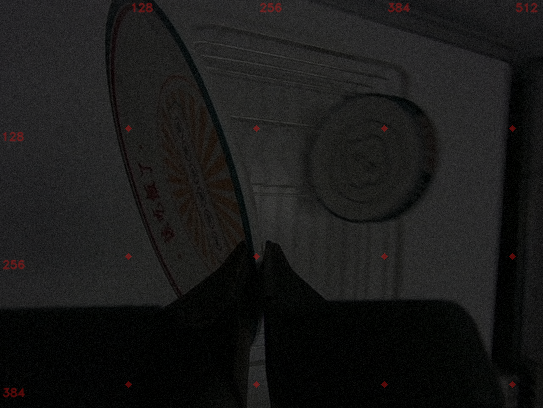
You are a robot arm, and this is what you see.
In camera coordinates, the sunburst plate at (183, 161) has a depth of 6.9 in.
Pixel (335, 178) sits 20.9 in from the camera.
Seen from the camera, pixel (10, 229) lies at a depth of 15.4 in.
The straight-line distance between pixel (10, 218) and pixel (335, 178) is 17.2 in.
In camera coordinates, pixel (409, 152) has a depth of 16.9 in.
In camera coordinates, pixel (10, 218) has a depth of 15.3 in.
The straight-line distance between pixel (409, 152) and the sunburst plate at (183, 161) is 13.5 in.
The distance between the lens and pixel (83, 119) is 16.5 in.
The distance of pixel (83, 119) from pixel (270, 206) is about 11.0 in.
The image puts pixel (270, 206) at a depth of 20.4 in.
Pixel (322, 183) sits 21.6 in from the camera.
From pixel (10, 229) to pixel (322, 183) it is 16.8 in.
